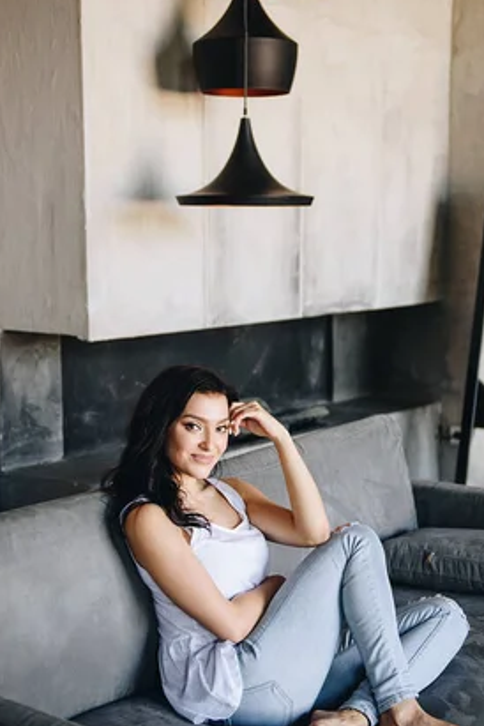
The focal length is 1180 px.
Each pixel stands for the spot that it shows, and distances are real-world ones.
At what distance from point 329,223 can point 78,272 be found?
4.27ft

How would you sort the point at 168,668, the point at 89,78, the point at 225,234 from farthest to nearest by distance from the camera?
the point at 225,234
the point at 89,78
the point at 168,668

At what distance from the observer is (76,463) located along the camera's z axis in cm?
387

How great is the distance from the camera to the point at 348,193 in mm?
4506

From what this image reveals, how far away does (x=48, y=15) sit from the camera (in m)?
3.38

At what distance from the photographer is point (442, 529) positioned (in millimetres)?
3331

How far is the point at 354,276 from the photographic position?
4.59 metres

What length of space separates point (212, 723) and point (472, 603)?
961mm

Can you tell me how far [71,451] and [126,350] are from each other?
42 cm

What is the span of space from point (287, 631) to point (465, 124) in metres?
3.29

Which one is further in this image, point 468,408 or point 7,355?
point 468,408

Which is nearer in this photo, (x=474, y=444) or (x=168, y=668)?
(x=168, y=668)

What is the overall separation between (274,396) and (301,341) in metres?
0.29

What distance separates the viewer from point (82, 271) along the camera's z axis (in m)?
3.43

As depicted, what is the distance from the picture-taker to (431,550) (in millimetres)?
3105

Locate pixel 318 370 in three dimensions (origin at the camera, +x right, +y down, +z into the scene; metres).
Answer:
(0.33, 0.03, 5.14)

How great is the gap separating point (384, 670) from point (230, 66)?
1939 mm

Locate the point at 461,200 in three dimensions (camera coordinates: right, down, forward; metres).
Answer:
(0.95, -0.70, 5.12)

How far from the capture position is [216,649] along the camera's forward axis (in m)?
2.27

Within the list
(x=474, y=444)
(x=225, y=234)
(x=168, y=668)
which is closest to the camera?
(x=168, y=668)

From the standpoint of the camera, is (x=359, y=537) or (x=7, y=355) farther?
(x=7, y=355)

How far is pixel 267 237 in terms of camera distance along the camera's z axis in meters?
4.15

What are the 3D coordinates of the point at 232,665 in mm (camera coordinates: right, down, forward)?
(-19, 576, 2245)
